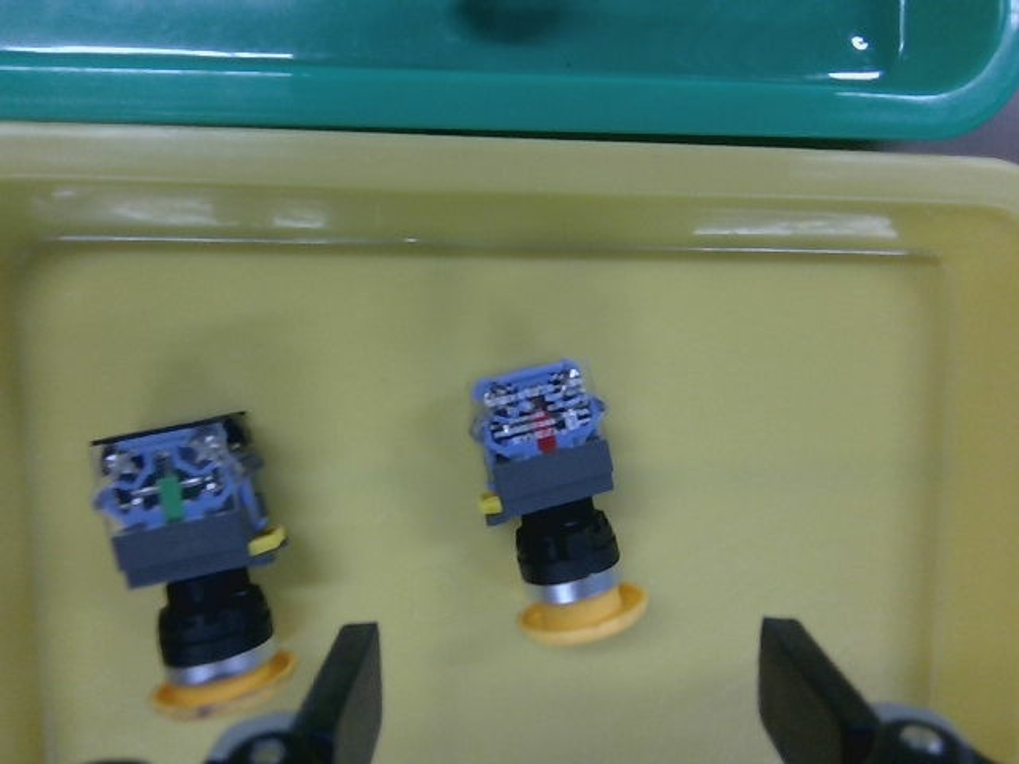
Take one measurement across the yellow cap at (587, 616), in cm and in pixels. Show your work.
True span ≈ 3.4 cm
Endpoints: (525, 631), (646, 603)
Span in the image = √((646 − 525)² + (631 − 603)²) = 124 px
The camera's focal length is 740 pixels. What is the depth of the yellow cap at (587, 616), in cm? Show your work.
Depth = focal length × true span ÷ span in the image = 740 × 3.4 ÷ 124 = 20.3 cm
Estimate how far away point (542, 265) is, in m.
0.223
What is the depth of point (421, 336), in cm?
22.1
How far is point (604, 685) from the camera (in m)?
0.236
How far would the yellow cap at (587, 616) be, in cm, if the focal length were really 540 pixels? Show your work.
Depth = focal length × true span ÷ span in the image = 540 × 3.4 ÷ 124 = 14.8 cm
